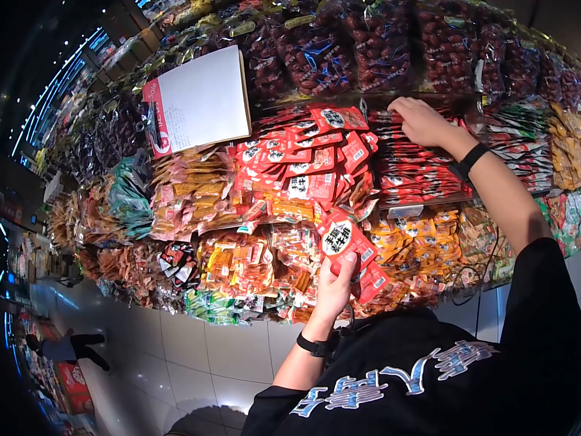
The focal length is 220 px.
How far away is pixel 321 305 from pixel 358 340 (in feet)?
0.428

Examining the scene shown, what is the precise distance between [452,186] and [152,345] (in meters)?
2.747

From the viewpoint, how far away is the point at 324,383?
10.52 inches

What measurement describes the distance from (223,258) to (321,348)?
466 millimetres

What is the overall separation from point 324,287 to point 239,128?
1.174 feet

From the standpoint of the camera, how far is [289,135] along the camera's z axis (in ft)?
1.402

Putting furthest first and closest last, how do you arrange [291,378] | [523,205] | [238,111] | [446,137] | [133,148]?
[133,148] → [238,111] → [291,378] → [446,137] → [523,205]

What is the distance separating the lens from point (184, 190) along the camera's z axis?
1.633 ft

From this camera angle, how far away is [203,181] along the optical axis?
487mm

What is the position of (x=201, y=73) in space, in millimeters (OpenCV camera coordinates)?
(-212, -316, 395)

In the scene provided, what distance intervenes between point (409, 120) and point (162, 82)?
1.856 feet

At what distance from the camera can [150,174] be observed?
1.814 feet

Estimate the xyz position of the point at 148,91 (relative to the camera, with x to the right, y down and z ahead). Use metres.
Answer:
(-0.377, -0.312, 0.417)

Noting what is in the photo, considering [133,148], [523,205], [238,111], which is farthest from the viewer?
[133,148]

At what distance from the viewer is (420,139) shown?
0.352 m

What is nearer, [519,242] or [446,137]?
[519,242]

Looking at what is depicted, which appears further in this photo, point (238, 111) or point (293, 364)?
point (238, 111)

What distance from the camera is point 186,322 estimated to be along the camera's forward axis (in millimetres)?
1694

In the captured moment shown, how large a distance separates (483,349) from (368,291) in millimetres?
232

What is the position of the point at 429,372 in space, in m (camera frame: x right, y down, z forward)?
(0.160, 0.190, 0.182)

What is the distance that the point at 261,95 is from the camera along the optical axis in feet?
1.431

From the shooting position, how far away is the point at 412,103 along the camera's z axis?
1.182 feet

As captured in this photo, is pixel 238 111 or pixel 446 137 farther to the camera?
pixel 238 111
